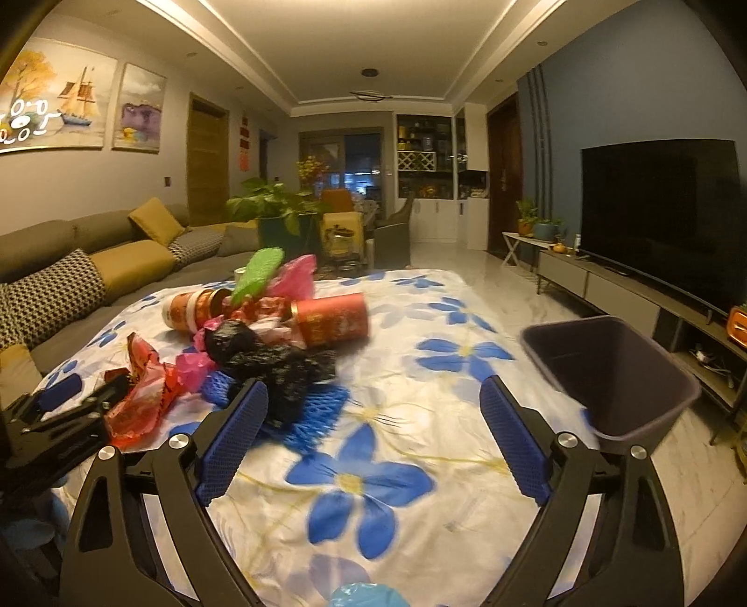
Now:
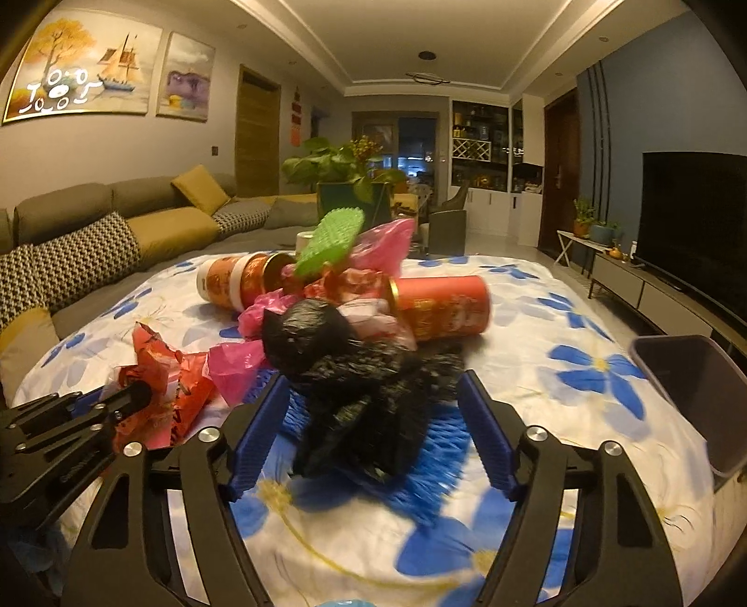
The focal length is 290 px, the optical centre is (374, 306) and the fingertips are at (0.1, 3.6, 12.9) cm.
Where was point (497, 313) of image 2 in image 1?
[385, 319]
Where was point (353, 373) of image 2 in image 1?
[254, 361]
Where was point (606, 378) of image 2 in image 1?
[465, 361]
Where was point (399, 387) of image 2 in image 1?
[285, 369]
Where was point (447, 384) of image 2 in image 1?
[325, 369]
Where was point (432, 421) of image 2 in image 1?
[316, 394]
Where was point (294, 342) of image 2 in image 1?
[220, 344]
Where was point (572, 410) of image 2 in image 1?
[422, 384]
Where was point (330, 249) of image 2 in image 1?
[250, 284]
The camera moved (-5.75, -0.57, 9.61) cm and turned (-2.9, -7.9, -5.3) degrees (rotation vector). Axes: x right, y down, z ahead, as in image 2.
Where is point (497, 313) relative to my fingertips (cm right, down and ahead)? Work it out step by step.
In image 1: (385, 319)
Lens distortion: too large to triangulate
Depth by eye ~ 27.2 cm
Right of the camera ~ 12.4 cm
Down from the camera ~ 0.7 cm
From the fingertips = (right, down, depth) - fingertips = (12.4, 0.7, 27.2) - (0.1, 3.6, 12.9) = (12.3, -2.9, 14.3) cm
Is that point where the fingertips would close? no
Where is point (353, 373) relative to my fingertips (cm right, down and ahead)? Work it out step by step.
In image 1: (254, 361)
Lens distortion: too large to triangulate
Depth by eye ~ 12.8 cm
Right of the camera = (x - centre x) * depth / focal length = (353 - 374) * 12.8 / 290 = -0.9 cm
Down from the camera = (y - centre y) * depth / focal length = (373 - 306) * 12.8 / 290 = 3.0 cm
From the fingertips = (right, down, depth) - fingertips = (-0.9, 3.0, 12.8) - (0.1, 3.6, 12.9) = (-1.0, -0.6, -0.1) cm
Is that point where the fingertips would close? yes
